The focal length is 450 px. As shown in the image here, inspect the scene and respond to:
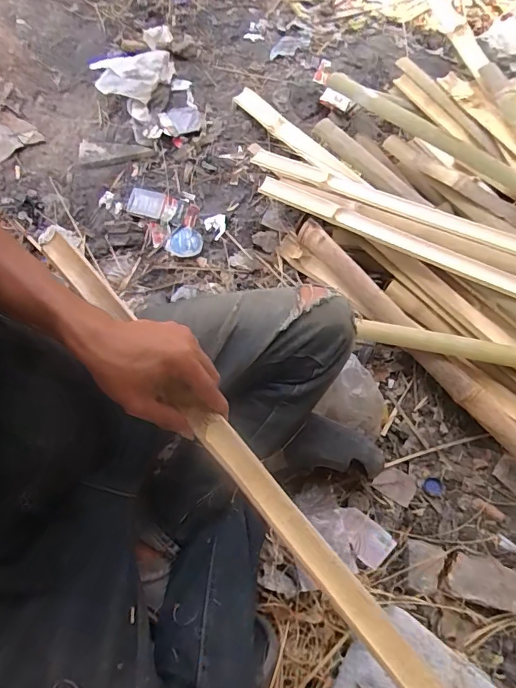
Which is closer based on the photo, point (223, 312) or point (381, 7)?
point (223, 312)

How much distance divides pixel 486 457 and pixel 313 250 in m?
0.468

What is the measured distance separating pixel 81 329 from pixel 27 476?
0.537ft

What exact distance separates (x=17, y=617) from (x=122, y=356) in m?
0.292

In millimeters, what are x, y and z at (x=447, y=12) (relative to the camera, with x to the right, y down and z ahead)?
(427, -744, 1014)

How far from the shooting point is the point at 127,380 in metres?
0.395

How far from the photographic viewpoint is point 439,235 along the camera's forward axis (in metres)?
0.776

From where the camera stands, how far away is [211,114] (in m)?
0.972

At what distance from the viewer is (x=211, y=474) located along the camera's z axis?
24.31 inches

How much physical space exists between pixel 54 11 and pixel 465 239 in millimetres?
1022

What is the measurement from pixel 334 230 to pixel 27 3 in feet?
2.847

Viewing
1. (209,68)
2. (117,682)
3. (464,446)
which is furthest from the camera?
(209,68)

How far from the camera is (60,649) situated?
452mm

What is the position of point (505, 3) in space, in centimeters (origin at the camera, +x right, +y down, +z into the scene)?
(59.6, -81.9, 108.6)

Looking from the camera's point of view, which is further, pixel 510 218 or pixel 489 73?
pixel 489 73

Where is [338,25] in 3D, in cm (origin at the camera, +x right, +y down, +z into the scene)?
(18.9, -74.6, 105.7)

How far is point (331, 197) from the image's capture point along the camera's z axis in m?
0.823

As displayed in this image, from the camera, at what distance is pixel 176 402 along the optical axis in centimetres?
42.6

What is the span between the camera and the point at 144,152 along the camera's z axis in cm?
92.4

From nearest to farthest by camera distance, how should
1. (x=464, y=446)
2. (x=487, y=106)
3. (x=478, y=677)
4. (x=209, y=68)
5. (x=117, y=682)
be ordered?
(x=117, y=682)
(x=478, y=677)
(x=464, y=446)
(x=487, y=106)
(x=209, y=68)

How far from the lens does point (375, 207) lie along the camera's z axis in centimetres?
80.5

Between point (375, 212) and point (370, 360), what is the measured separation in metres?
0.265

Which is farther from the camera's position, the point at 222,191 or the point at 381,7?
the point at 381,7
